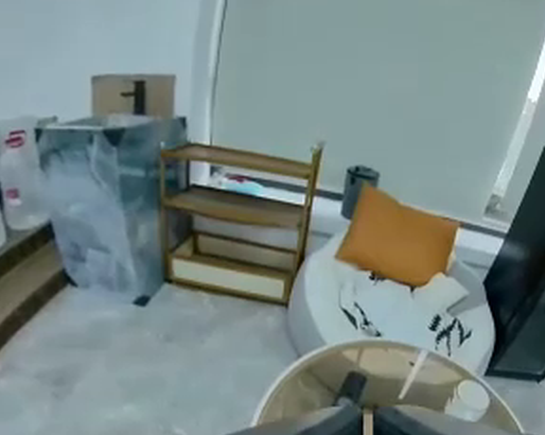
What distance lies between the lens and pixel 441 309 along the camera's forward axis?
1.087 meters

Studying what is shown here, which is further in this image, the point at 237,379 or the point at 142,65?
the point at 142,65

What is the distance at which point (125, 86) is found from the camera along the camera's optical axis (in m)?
1.484

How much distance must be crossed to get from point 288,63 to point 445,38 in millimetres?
828

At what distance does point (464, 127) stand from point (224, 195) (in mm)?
1349

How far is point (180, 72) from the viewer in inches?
57.96

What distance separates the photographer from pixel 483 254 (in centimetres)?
134.4

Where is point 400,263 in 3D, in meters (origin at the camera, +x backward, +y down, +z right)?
(-1.216, 0.207, 0.584)

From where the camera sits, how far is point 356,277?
123.8 cm

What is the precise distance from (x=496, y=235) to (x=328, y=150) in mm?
1245

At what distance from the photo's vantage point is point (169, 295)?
4.854 ft

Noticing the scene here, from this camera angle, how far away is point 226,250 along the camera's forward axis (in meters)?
1.711

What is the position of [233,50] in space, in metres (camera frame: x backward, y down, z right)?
(-1.571, -0.923, -0.248)

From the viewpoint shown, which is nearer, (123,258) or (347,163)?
(123,258)

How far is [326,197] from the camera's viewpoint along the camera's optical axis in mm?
1777

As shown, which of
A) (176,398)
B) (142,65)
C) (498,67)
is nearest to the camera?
(176,398)

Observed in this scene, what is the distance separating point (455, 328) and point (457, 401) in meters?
0.720

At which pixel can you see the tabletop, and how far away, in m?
(322,379), 0.642 m
